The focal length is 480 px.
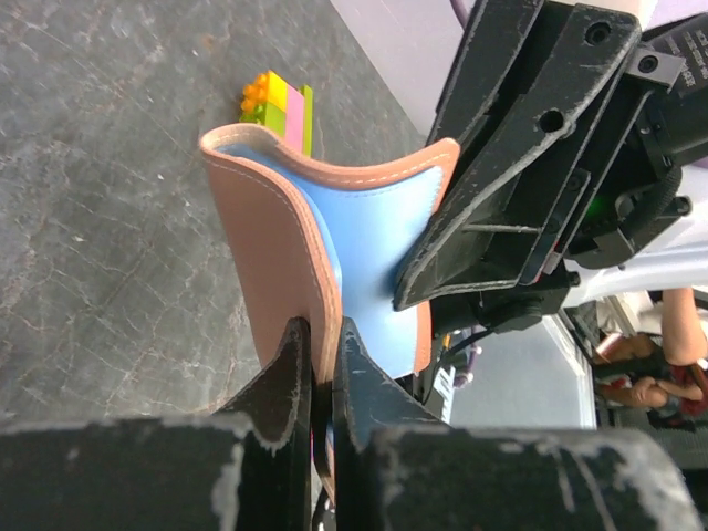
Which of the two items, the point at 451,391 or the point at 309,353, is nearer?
the point at 309,353

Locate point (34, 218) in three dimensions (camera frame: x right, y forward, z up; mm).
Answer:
(-161, 232, 24)

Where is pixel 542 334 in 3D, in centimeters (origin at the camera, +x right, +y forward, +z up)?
(30.9, 80.0, -11.4)

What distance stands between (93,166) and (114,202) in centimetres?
2.3

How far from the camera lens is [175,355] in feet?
0.890

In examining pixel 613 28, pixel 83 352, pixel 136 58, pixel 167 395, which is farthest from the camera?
pixel 136 58

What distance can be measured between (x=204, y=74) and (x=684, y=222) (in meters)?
0.359

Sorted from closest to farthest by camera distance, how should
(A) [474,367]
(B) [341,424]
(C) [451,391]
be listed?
(B) [341,424] < (C) [451,391] < (A) [474,367]

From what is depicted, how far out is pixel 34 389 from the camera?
0.687 feet

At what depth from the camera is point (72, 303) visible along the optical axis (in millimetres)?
234

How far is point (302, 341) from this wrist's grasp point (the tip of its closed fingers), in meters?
0.032

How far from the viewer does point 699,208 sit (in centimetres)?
31.6

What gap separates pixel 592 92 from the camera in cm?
15.9

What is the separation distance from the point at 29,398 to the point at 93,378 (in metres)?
0.030

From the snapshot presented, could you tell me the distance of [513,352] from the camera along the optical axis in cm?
68.1

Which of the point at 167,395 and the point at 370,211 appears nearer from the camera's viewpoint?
the point at 370,211

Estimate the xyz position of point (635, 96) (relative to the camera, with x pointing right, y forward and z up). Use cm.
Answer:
(10.4, 18.1, 6.3)

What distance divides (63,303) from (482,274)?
0.200 meters

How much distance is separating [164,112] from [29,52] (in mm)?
83

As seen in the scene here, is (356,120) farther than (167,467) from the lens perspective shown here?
Yes

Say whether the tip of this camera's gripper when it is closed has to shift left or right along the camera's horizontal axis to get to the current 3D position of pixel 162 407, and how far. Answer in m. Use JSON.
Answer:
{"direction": "left", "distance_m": 0.096}

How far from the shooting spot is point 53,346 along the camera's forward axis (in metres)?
0.222

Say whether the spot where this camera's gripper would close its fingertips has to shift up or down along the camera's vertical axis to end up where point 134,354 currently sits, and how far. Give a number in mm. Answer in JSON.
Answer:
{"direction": "down", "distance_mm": 29}

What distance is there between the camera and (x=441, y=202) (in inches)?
5.95

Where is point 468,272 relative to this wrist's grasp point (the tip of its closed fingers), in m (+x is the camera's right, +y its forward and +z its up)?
(0.051, 0.031, 0.016)

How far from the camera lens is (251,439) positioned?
38 millimetres

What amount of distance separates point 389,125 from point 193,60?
293 mm
